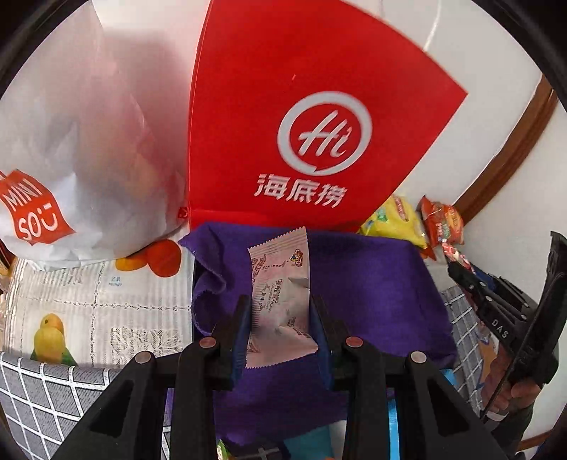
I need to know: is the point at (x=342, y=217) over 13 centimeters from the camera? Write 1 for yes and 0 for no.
1
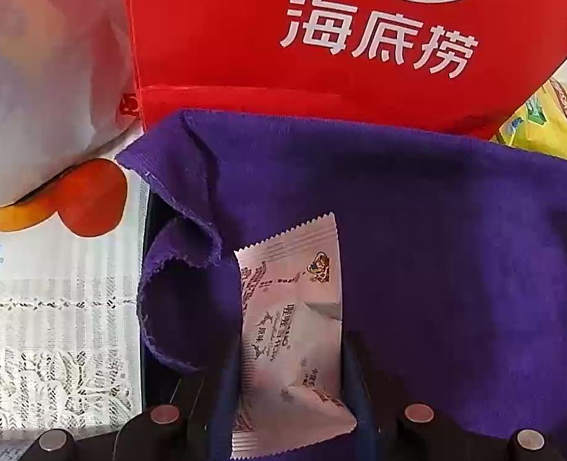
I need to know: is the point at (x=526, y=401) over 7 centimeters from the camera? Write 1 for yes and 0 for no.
1
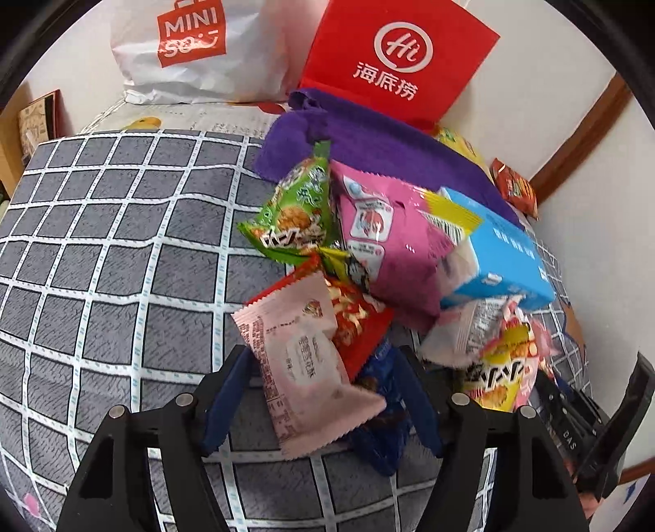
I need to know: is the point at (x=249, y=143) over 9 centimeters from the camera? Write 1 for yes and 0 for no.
1
